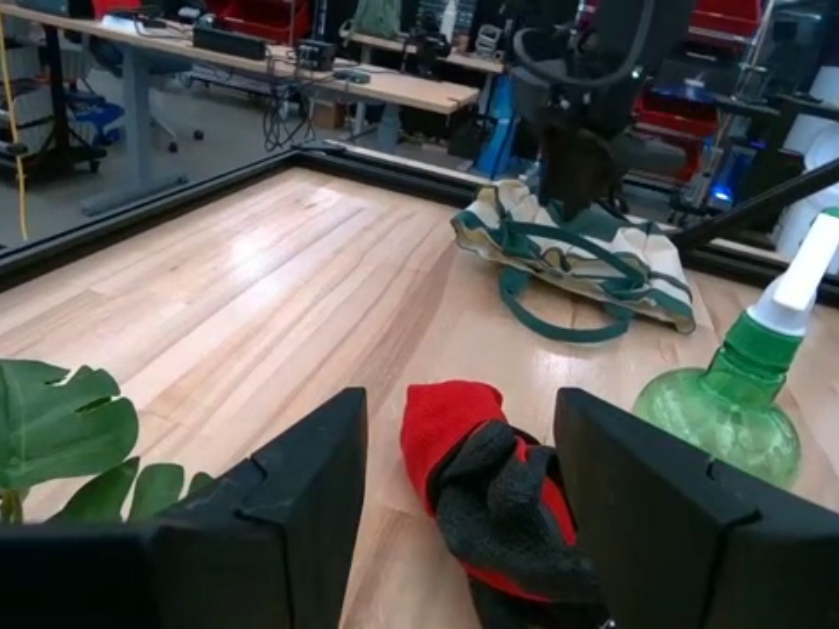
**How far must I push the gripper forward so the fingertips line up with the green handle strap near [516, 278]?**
41.9cm more.

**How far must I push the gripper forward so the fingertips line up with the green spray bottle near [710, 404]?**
16.3cm more.

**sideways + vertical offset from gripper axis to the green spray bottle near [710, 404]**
Shift 14.3cm right and 8.6cm down.

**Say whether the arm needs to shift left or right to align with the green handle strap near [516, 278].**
Pretty sure it's right.

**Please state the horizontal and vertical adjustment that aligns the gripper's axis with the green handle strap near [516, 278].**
It's 8.5cm right and 9.0cm down.

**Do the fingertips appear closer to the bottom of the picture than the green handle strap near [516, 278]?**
Yes.

